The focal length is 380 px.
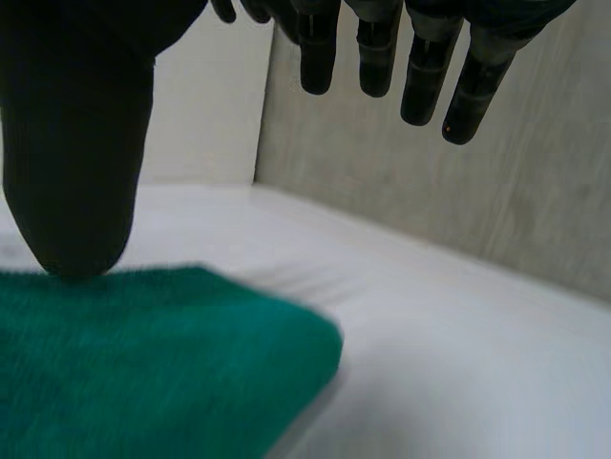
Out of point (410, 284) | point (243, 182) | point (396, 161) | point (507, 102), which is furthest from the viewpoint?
point (243, 182)

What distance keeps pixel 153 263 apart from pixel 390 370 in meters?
0.266

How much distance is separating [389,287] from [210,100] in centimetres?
56.8

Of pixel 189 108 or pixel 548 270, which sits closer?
pixel 548 270

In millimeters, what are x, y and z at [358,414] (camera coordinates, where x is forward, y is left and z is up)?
(242, -36, -122)

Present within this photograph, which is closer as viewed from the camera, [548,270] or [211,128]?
[548,270]

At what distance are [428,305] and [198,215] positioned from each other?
0.368m

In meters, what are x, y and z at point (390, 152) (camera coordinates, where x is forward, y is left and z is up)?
(0.718, -0.169, 0.141)

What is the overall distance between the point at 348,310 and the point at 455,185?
38.0 cm

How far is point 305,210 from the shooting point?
0.765 m

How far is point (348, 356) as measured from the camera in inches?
11.84

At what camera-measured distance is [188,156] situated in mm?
790

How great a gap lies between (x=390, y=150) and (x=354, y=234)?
188 mm

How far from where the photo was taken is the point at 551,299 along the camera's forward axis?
1.690 feet

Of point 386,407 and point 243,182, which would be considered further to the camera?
point 243,182

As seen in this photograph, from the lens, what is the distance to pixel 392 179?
0.721m

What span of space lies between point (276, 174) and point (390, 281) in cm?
52.2

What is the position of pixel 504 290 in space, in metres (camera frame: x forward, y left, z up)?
(0.517, -0.280, -0.088)

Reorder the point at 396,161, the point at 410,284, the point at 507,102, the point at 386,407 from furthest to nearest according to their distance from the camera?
the point at 396,161, the point at 507,102, the point at 410,284, the point at 386,407

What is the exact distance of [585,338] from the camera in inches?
16.05

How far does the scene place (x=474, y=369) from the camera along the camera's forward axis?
31.1 centimetres

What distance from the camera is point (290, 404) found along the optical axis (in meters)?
0.224

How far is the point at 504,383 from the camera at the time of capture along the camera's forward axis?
0.300m
